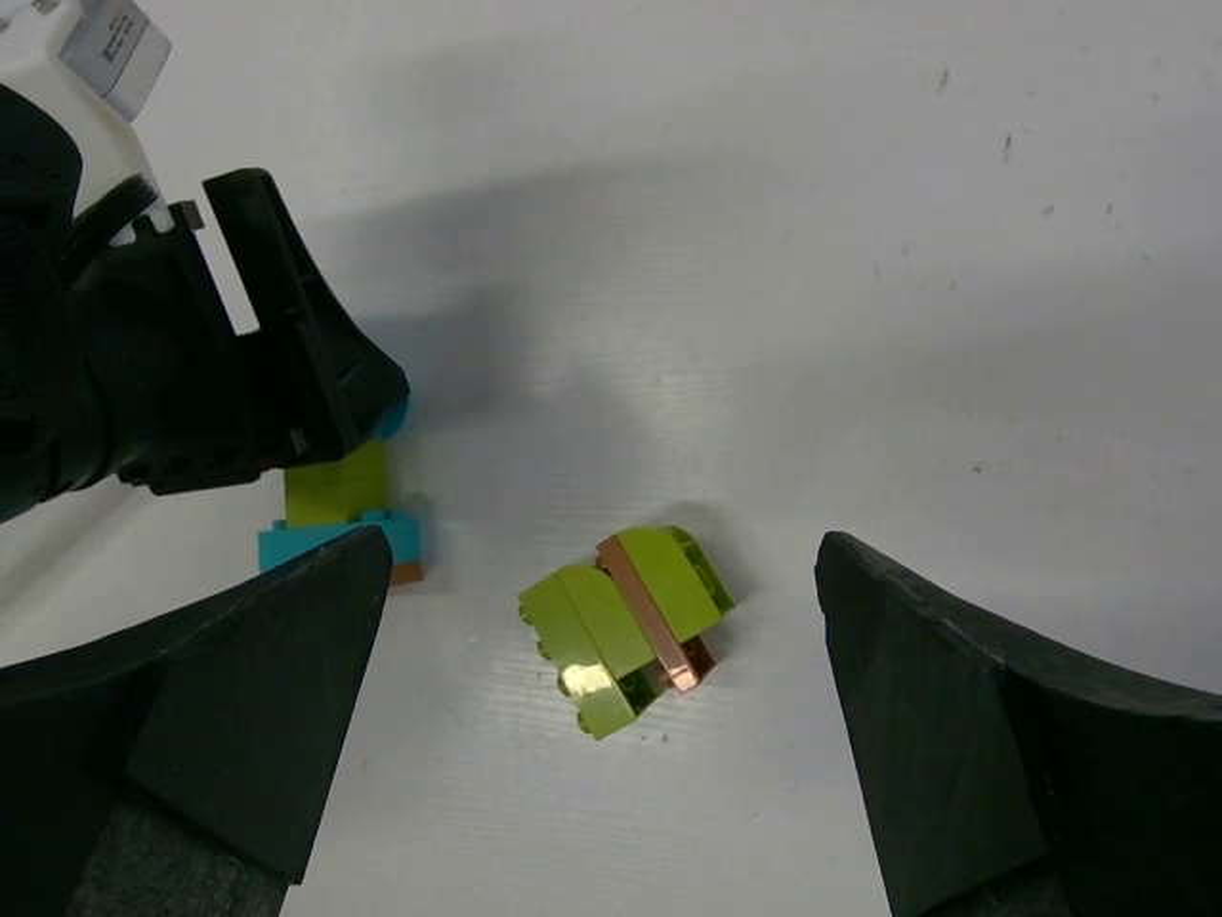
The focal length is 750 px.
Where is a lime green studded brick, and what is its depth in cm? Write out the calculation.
Pixel: (337, 491)
Edges: (288, 506), (387, 473)
Apparent span = sqrt((387 - 288)^2 + (506 - 473)^2) = 104 px
Physical span: about 4.4 cm
Depth = focal length * physical span / apparent span = 750 * 4.4 / 104 = 31.7 cm
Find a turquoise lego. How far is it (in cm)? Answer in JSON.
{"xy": [281, 543], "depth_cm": 32.6}
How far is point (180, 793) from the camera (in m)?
0.083
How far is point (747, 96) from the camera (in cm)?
30.9
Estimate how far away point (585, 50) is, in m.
0.331
